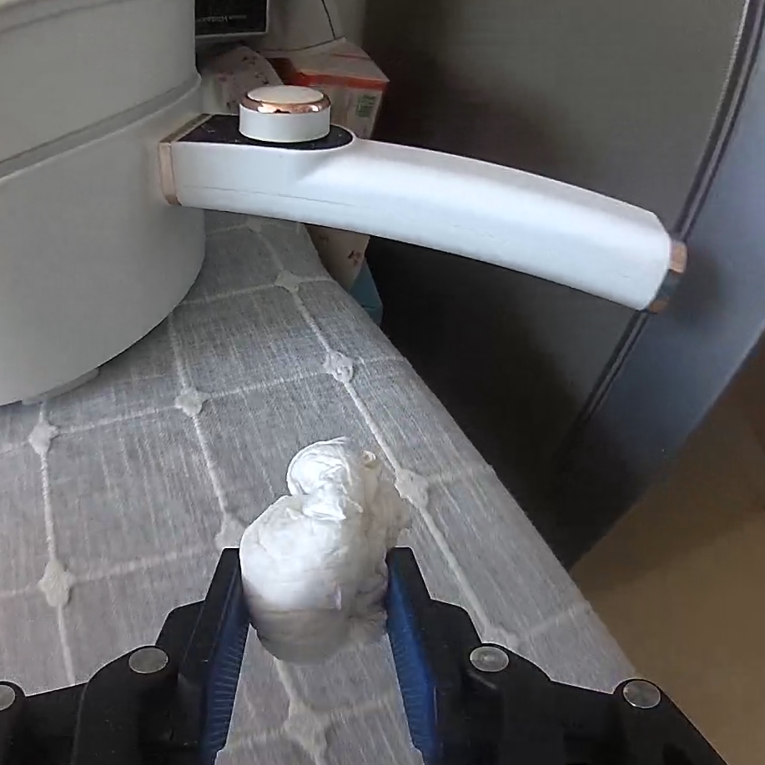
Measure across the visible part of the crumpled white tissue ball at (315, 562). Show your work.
True span ≈ 5.6 cm
Endpoints: (288, 662), (350, 439)
Span in pixels = √((350 − 288)² + (662 − 439)²) = 231 px
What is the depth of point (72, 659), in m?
0.150
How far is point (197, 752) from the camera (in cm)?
6.2
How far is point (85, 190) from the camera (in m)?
0.158
